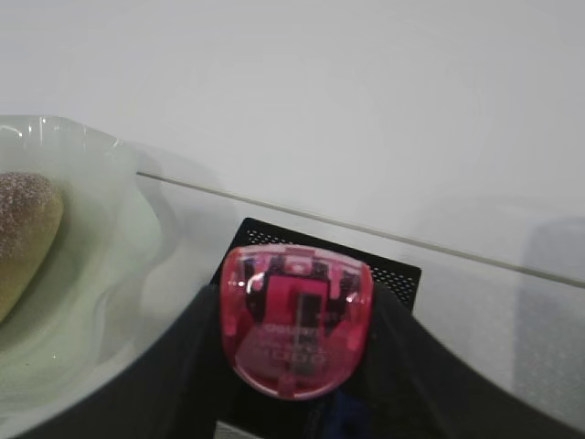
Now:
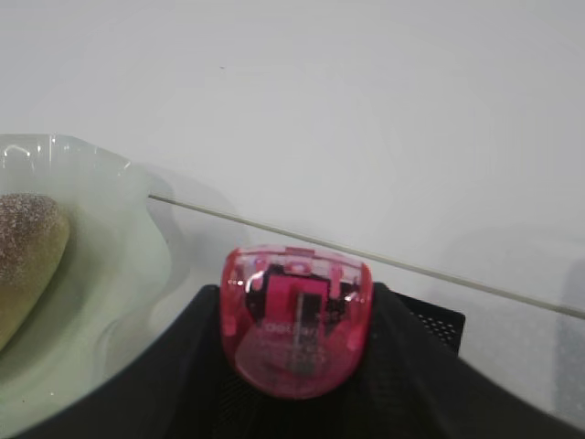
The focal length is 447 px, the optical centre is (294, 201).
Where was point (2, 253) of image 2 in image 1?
[1, 228]
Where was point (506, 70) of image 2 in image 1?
[480, 47]
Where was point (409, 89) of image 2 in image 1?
[388, 66]
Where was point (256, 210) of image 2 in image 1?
[241, 185]
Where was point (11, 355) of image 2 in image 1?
[13, 323]
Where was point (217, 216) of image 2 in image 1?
[204, 191]
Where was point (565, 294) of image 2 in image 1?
[526, 255]
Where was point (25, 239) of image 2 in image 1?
[22, 214]
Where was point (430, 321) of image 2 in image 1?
[392, 276]
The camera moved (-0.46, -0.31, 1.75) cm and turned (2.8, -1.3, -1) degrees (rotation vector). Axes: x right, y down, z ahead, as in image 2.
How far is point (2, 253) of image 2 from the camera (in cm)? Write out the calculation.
Match in image 1: (1, 228)
Lens distortion: small
Corrected for the turn = (1, 228) rotated by (-2.8, 1.3, 1) degrees = (14, 244)
Disparity in x = 14 - 2 = 12 px
Pixels from centre = 14 - 294 = -280 px
Depth = (focal length × move right - pixels from centre × move ahead) / disparity = (447 × (-0.46) - (-280) × 1.75) / 12 = (-205.62 - (-490)) / 12 = 284.38 / 12 = 23.7 cm
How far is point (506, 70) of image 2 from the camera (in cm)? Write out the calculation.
Match in image 1: (480, 47)
Lens distortion: small
Corrected for the turn = (480, 47) rotated by (-2.8, 1.3, 1) degrees = (492, 73)
Disparity in x = 492 - 506 = -14 px
Pixels from centre = 492 - 294 = 198 px
Depth = (focal length × move right - pixels from centre × move ahead) / disparity = (447 × (-0.46) - 198 × 1.75) / (-14) = (-205.62 - 346.5) / (-14) = -552.12 / (-14) = 39.4 cm
